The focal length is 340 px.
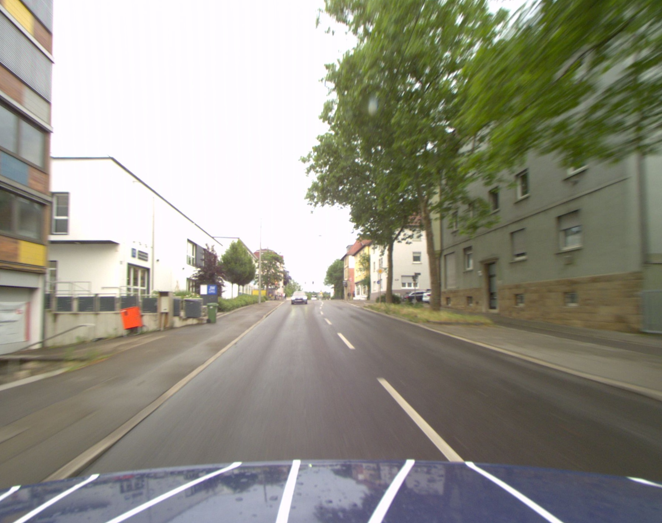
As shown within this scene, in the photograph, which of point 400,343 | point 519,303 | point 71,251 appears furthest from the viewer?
point 71,251

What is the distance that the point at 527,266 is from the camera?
1823 centimetres

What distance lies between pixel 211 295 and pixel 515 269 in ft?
57.8

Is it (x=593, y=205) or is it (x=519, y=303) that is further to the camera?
(x=519, y=303)

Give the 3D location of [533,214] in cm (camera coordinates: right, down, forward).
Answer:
(981, -221, 1801)

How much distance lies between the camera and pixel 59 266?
20.1 m

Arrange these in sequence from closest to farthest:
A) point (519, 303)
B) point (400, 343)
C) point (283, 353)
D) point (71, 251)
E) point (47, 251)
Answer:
point (283, 353), point (400, 343), point (47, 251), point (519, 303), point (71, 251)

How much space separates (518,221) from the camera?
19.1m

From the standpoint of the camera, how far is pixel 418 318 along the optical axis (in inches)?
566

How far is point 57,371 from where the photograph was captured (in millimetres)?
6739

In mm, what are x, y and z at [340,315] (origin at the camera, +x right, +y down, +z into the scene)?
(444, 3300, 20265)

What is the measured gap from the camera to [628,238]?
42.9ft

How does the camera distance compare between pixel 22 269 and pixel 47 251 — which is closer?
pixel 22 269

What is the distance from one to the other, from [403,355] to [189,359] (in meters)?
5.21

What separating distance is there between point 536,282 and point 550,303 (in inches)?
54.2

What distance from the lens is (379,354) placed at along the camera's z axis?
8.53 m

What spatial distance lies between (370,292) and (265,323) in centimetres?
4064

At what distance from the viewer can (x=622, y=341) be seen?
37.9ft

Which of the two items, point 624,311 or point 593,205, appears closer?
point 624,311

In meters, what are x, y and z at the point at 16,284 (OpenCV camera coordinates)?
(-13.04, 0.93, 12.60)

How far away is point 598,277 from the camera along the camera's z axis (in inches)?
555

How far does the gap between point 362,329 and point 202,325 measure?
7266 millimetres

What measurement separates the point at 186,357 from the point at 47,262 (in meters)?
11.6
